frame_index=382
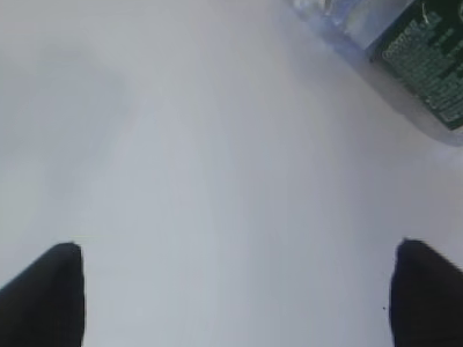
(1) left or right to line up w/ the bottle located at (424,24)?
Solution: right
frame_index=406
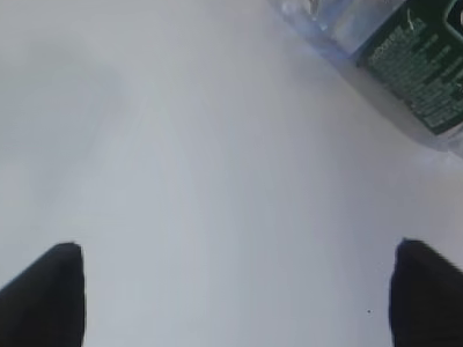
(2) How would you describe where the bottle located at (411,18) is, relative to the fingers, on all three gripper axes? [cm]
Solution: 7.3 centimeters right, 3.3 centimeters up and 13.4 centimeters forward
